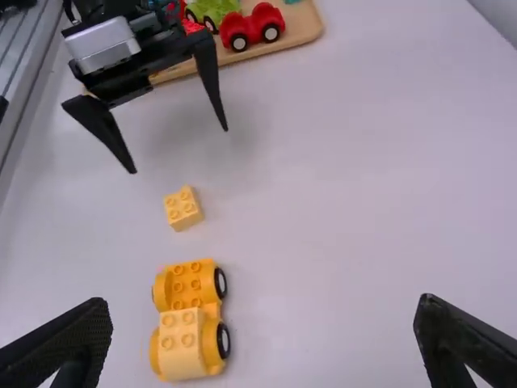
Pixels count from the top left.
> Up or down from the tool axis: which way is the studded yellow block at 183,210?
For pointing at the studded yellow block at 183,210, the required vertical shift in gripper coordinates is down.
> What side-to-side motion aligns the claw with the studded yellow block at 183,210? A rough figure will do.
It comes to 8 cm to the left.
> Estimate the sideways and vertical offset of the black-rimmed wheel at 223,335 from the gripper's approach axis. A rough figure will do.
To center the black-rimmed wheel at 223,335 on the tool axis, the gripper moves 3 cm to the left and 14 cm down.
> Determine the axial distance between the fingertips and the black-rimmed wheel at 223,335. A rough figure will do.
It's 11 cm.
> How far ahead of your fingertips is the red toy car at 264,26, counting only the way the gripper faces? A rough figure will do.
That'd be 44 cm.
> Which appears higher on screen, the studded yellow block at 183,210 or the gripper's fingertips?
In the camera image, the studded yellow block at 183,210 appears higher than the gripper's fingertips.
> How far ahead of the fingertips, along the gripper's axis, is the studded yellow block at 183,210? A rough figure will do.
I'd say 21 cm.
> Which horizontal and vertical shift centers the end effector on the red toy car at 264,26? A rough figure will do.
Move 0 cm to the right and 10 cm up to align with the red toy car at 264,26.
